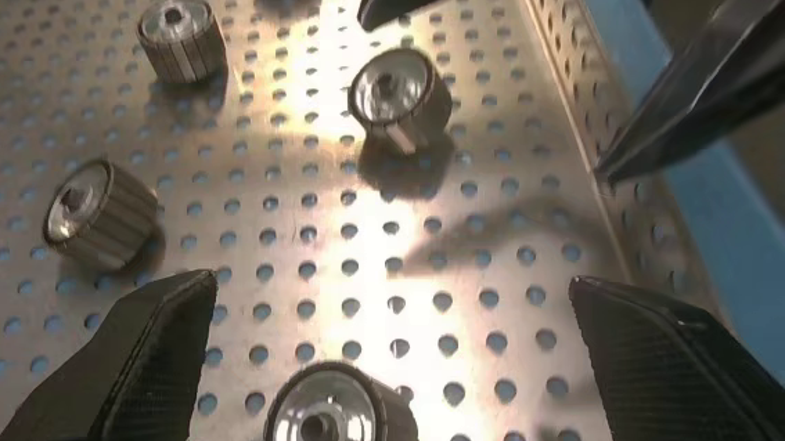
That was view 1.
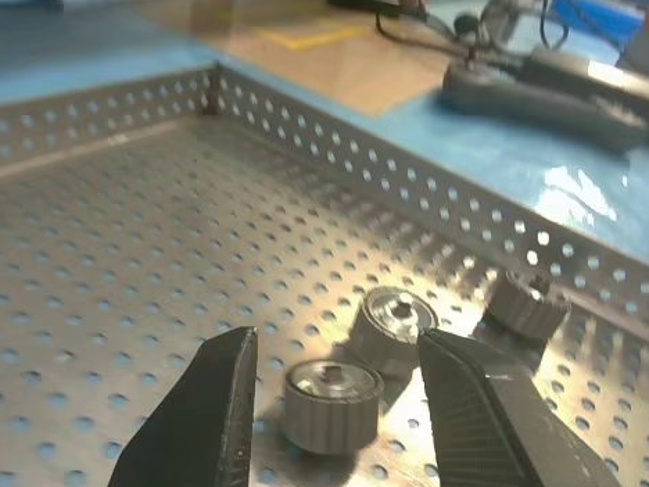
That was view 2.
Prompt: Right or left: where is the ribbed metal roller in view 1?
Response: left

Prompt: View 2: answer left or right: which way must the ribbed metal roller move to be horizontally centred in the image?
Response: left

